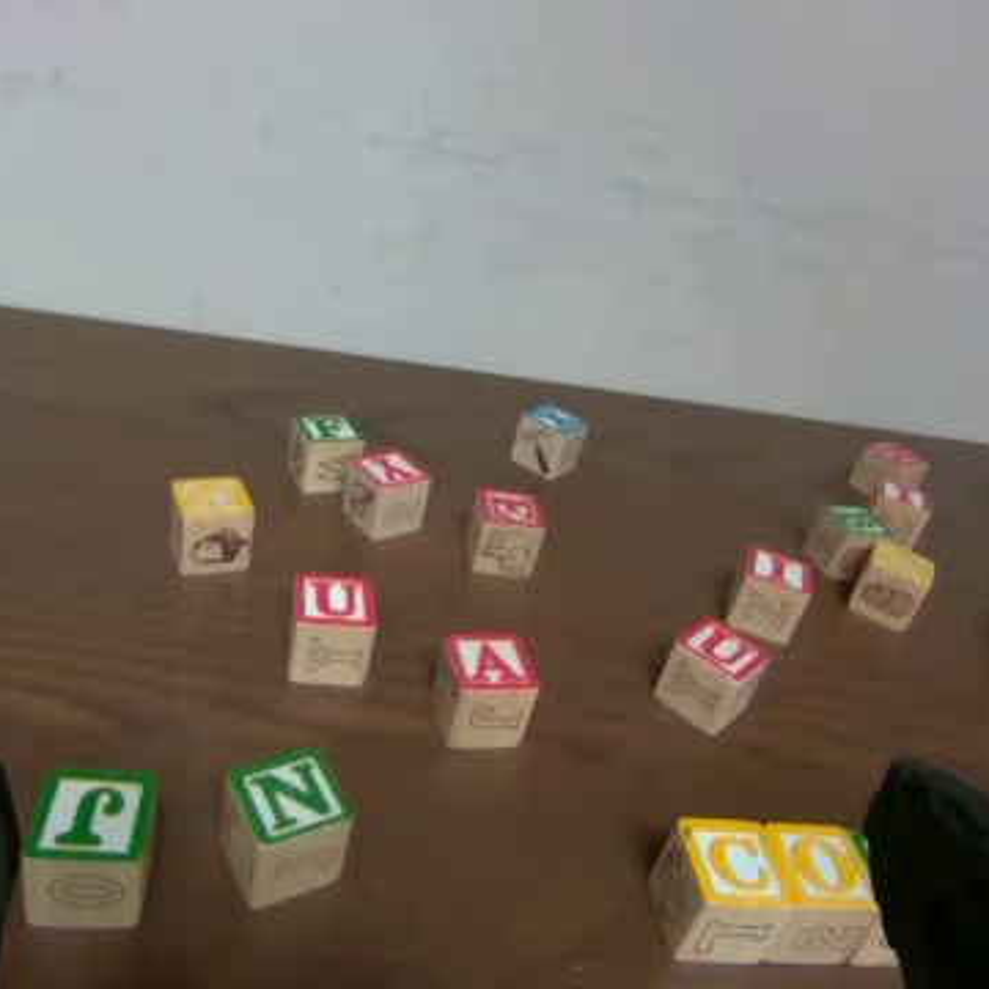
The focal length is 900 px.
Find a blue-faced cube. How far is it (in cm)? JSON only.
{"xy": [553, 429], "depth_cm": 50.6}
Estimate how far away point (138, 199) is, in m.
0.556
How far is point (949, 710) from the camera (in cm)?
40.5
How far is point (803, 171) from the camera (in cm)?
58.9
